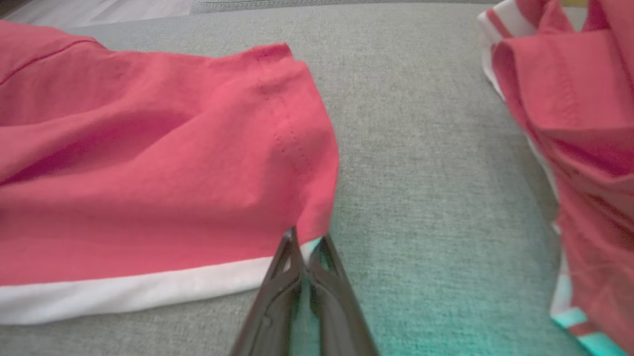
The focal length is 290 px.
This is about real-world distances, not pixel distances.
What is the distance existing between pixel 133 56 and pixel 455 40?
0.190 metres

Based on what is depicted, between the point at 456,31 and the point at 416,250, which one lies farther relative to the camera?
the point at 456,31

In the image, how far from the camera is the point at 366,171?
0.387ft

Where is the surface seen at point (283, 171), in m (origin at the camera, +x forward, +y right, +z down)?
(0.096, -0.011, -0.002)

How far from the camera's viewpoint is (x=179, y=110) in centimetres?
12.6

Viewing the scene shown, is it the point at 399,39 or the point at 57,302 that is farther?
the point at 399,39

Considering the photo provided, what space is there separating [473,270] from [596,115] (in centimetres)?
6.1

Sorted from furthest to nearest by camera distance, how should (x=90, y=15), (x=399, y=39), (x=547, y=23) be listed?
(x=90, y=15), (x=399, y=39), (x=547, y=23)

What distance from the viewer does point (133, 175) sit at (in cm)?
9.6

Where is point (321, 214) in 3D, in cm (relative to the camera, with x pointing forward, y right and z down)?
(9.1, 0.1, 1.2)

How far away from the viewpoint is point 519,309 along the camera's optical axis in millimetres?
83

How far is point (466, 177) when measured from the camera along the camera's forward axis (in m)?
0.115

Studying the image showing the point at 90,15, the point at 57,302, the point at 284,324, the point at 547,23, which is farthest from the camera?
the point at 90,15

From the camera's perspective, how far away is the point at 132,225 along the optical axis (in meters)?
0.096

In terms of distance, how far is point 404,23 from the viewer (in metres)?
0.222

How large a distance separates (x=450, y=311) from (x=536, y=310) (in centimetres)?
2.6

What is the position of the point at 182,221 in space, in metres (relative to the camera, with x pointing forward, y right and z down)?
(0.094, -0.046, 0.015)

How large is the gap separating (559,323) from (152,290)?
0.123 m

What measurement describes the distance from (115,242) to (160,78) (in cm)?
8.3

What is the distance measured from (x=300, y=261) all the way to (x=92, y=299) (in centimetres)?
7.0

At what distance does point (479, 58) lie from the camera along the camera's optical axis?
6.91 inches

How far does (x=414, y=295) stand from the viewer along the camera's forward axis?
0.282ft

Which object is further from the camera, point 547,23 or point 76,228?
point 547,23
